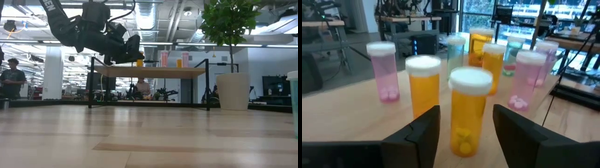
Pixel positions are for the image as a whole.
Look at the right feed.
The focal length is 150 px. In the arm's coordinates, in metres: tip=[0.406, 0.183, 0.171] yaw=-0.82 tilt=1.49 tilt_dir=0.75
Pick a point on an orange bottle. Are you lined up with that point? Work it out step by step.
Orange bottle: at (468, 110)
Going straight down, the gripper lands at: (466, 111)
Error right in the picture ≈ 0.000 m
Error up in the picture ≈ -0.008 m
Picture right, in the arm's axes = (cos(yaw), sin(yaw)) = (cos(-0.82), sin(-0.82)) = (0.682, -0.731)
Picture up, in the arm's axes = (-sin(yaw), cos(yaw)) = (0.731, 0.682)
Move = error right · picture right + error up · picture up = 0.000 · (0.682, -0.731) + (-0.008) · (0.731, 0.682) = (-0.006, -0.005) m
Goal = tip + move = (0.406, 0.183) + (-0.006, -0.005) = (0.400, 0.178) m
Distance to move = √((-0.006)² + (-0.005)²) = 0.008 m
Lined up (within 0.02 m)? 0.008 < 0.02, so yes
